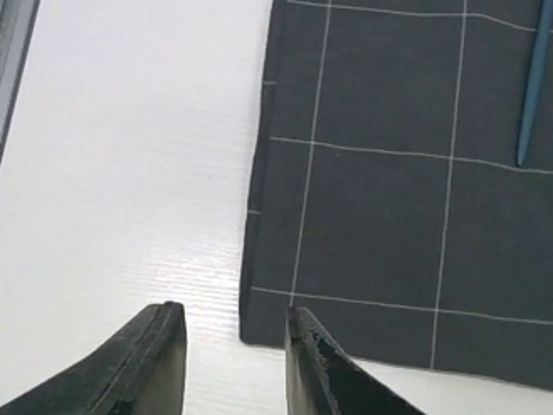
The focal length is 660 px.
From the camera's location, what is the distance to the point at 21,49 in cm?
45.4

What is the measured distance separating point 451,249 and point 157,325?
1.023 ft

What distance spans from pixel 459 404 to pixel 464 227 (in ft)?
0.348

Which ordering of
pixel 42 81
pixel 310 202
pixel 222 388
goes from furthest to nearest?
pixel 42 81, pixel 310 202, pixel 222 388

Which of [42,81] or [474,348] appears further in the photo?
[42,81]

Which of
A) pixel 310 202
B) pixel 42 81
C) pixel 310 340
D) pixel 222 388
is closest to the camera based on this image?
pixel 310 340

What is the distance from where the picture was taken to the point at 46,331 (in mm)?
397

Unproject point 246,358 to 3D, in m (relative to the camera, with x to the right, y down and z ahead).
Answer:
(-0.018, 0.091, 0.391)

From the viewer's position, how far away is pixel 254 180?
41.8 cm

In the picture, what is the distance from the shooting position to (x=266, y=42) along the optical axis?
17.51 inches

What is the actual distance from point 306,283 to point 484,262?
0.358 ft

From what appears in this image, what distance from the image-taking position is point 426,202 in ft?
1.353

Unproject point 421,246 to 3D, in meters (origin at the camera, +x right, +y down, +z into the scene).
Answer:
(0.088, 0.024, 0.406)

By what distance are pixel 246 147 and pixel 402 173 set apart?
100 millimetres

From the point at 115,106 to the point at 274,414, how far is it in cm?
22.2

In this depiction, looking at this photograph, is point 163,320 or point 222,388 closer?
point 163,320

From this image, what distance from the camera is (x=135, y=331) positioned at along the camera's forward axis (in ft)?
0.387

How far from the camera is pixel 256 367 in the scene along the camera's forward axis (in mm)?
390

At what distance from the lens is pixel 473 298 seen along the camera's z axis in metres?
0.398

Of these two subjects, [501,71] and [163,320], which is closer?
[163,320]

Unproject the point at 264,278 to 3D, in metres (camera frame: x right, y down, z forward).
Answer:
(-0.007, 0.043, 0.400)

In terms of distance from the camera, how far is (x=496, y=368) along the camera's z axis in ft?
1.272

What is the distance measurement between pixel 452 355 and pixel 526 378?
0.045 meters
